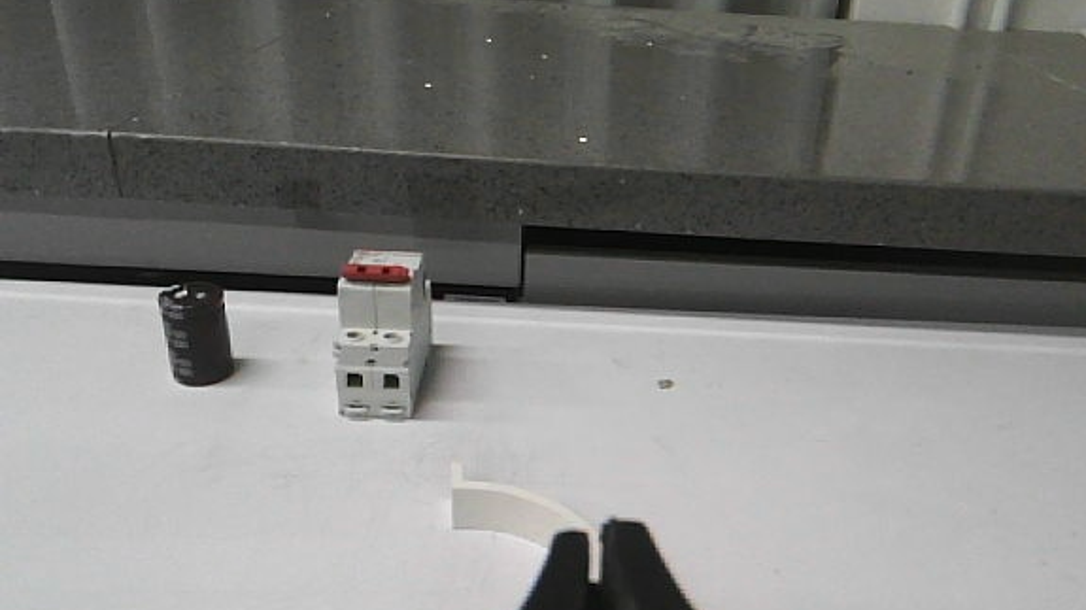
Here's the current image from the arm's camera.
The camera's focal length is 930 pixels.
Query: Suppose the picture is mirrored top-to-bottom. Is the cylinder located at (191, 308) then to the left or right of the breaker located at (384, 338)?
Result: left
Query: If the image is given a quarter turn counterclockwise, would the breaker located at (384, 338) end up above or below the cylinder located at (191, 308)?
Result: above
